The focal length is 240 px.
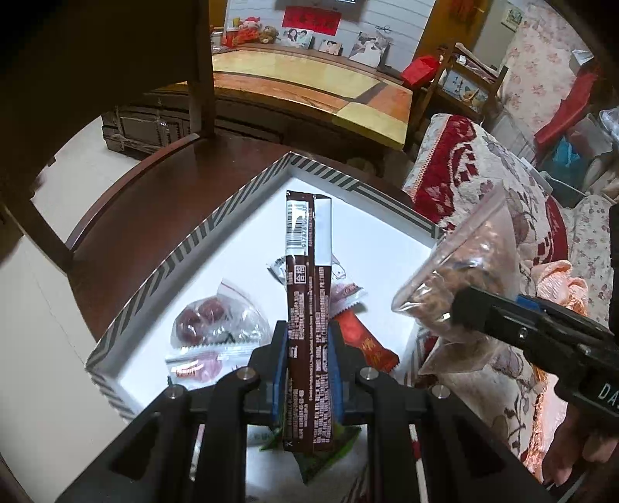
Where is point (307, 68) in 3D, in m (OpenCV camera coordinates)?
(0.005, -0.768, 0.685)

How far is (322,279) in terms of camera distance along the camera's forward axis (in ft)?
0.388

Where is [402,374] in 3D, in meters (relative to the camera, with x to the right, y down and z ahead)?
(0.083, 0.094, 0.179)

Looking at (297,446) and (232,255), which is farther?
(232,255)

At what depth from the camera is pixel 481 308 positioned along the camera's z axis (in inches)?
3.35

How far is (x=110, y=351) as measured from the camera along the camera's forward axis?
13.6cm

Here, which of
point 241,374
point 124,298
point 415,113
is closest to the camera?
point 241,374

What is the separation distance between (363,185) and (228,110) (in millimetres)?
520

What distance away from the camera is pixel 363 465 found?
138 mm

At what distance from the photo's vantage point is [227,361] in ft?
0.443

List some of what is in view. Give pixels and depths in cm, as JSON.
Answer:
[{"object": "white wrapper", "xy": [341, 278], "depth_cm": 20.3}, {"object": "striped box", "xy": [217, 216], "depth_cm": 21.3}, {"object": "brown wrapped bar", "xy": [308, 295], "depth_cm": 11.5}, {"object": "pink packet", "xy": [201, 361], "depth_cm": 13.0}, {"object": "red packet", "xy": [363, 340], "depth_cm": 17.2}]

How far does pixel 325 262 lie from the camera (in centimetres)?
12.1

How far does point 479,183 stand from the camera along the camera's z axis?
0.380 metres

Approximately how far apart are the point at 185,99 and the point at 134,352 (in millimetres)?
754

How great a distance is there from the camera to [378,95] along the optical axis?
626 mm

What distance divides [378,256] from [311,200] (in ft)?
0.503

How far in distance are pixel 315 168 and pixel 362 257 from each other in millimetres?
127

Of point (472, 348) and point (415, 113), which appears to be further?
point (415, 113)
